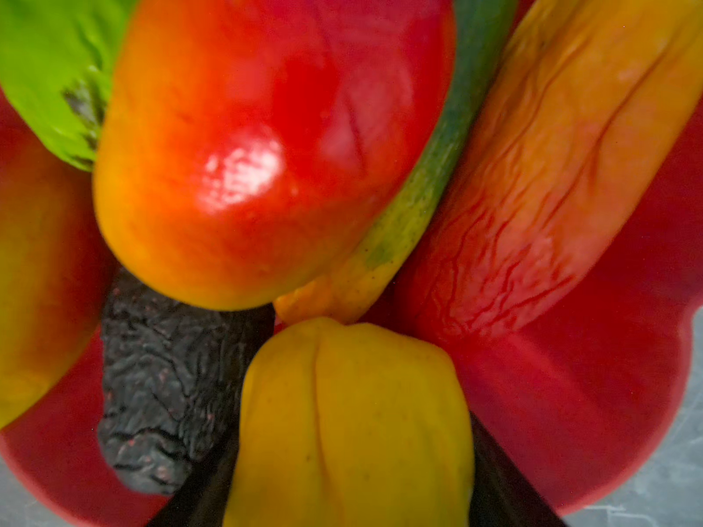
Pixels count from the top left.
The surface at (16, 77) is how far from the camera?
2.5 inches
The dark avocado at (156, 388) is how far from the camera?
3.3 inches
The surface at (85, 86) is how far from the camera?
2.5 inches
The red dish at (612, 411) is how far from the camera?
3.6 inches
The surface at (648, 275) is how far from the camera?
3.4 inches
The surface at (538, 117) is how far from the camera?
2.7 inches
